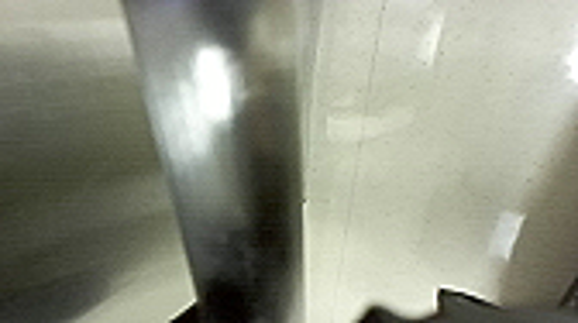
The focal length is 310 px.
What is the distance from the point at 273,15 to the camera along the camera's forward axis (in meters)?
0.101

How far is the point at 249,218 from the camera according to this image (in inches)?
4.22

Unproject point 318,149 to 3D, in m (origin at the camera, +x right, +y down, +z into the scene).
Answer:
(0.085, -0.034, 0.894)

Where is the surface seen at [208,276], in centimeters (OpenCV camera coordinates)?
(-3.1, 4.4, 11.8)

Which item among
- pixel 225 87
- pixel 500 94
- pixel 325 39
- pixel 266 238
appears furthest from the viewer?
pixel 325 39

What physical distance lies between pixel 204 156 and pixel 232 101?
0.065 ft

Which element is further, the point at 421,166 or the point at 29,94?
the point at 421,166

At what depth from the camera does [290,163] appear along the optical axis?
11.6 centimetres

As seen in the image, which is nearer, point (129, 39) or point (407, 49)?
point (129, 39)

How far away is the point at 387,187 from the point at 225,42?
2.651 feet

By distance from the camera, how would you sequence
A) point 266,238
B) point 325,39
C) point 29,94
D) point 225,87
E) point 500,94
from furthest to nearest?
point 325,39 > point 500,94 > point 29,94 > point 266,238 > point 225,87

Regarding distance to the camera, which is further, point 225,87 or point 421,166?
point 421,166

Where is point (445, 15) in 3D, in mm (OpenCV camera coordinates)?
(331, -309, 655)

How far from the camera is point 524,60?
617 mm

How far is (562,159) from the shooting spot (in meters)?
0.626

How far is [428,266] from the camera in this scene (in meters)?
0.848

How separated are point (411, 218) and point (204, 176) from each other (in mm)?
826

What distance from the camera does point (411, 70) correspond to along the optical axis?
0.719m

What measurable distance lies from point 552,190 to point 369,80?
1.485 feet

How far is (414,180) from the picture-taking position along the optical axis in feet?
2.607

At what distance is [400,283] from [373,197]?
0.280 metres

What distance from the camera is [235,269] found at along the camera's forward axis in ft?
0.378

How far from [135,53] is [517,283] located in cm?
92.6
